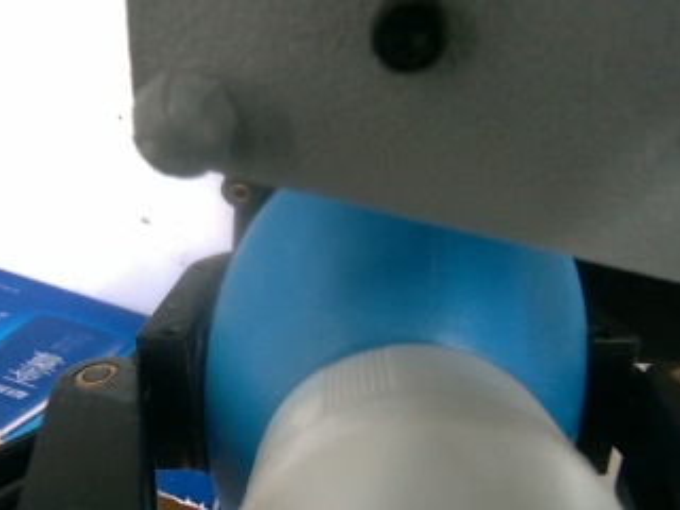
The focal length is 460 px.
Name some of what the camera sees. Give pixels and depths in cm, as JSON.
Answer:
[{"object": "rounded blue shoulder", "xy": [396, 287], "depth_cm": 6.7}, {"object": "pale ribbed cap", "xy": [428, 426], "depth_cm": 5.0}]

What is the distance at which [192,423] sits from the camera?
0.256 ft

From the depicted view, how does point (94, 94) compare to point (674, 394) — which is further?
point (94, 94)

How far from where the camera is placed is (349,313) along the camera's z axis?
0.068m

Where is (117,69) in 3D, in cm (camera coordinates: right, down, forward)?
(-15.6, -13.1, 31.3)

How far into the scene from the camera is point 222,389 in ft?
0.249

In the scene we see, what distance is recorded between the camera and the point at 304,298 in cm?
7.1

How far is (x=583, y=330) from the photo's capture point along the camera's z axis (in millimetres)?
79

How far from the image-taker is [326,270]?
70 mm

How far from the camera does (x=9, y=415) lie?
22.2cm

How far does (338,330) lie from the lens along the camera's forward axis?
6.8cm

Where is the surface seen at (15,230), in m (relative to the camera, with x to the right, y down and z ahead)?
(-0.253, -0.019, 0.342)

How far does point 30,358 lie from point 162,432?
0.809 feet

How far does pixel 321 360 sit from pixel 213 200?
0.956ft

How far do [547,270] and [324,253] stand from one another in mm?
36

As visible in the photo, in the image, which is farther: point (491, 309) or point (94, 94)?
point (94, 94)

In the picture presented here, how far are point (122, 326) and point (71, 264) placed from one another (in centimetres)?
7.0
